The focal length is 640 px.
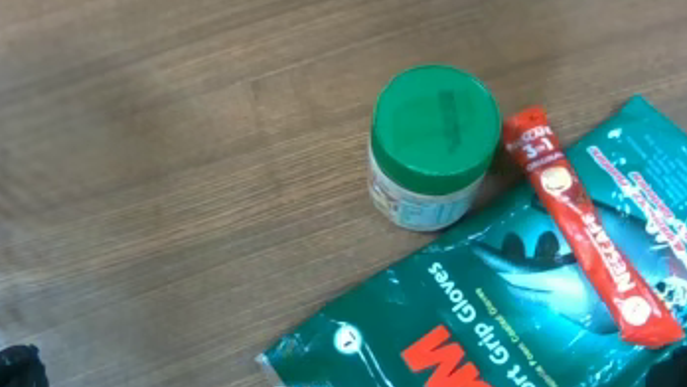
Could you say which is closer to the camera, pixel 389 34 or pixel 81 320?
pixel 81 320

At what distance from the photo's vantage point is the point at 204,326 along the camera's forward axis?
37.0cm

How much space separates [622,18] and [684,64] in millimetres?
53

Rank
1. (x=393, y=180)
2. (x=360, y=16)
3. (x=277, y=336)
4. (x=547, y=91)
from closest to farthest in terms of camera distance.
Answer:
(x=393, y=180)
(x=277, y=336)
(x=547, y=91)
(x=360, y=16)

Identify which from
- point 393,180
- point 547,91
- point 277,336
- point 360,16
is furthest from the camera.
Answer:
point 360,16

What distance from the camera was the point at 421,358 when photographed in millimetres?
344

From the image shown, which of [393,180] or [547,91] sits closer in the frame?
[393,180]

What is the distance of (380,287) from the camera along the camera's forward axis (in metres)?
0.363

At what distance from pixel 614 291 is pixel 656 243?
44 millimetres

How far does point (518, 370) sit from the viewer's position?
34.0cm

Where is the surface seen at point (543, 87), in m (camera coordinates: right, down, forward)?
(0.136, -0.072, 0.427)

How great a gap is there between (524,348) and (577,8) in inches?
9.96

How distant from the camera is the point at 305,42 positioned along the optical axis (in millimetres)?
446

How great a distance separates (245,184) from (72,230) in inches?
4.25

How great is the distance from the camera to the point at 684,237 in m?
0.369

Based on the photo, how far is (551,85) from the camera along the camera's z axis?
0.428m

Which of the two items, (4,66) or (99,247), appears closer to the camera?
(99,247)

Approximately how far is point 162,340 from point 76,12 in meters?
0.251

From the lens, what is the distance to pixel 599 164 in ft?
1.267

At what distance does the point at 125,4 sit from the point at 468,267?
1.010ft

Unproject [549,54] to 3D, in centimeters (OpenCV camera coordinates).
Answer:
(14.4, -9.7, 43.8)

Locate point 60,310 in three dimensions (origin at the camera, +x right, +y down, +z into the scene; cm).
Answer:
(-16.2, 6.7, 37.5)

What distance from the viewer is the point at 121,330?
0.370 m
